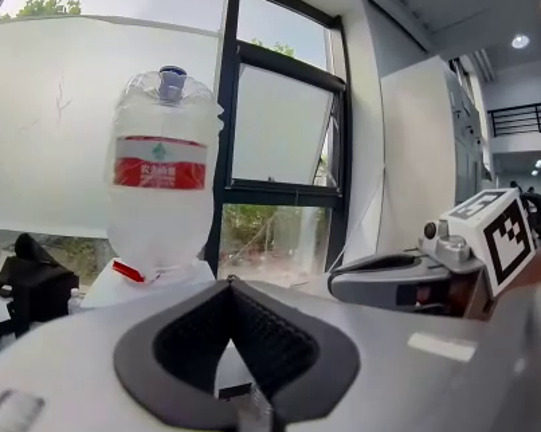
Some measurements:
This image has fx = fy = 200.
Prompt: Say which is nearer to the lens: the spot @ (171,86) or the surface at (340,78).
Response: The spot @ (171,86).

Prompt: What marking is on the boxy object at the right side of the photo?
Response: It has a black and white square pattern, like a fiducial marker.

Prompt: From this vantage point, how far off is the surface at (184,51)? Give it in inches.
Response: About 33.0 inches.

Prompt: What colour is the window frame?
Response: Black or dark grey

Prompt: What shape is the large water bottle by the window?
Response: It is roughly cylindrical with rounded shoulders and a narrow neck at the top.

